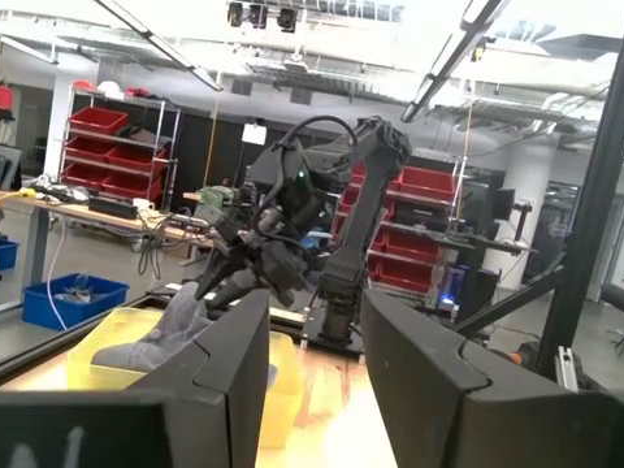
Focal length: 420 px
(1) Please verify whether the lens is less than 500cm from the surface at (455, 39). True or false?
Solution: True.
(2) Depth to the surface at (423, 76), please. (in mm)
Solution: 4643mm.
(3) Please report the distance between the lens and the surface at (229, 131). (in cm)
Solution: 481.3cm.
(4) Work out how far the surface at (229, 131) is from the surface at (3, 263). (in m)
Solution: 2.654m.
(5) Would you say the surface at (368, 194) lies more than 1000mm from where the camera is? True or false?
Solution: False.
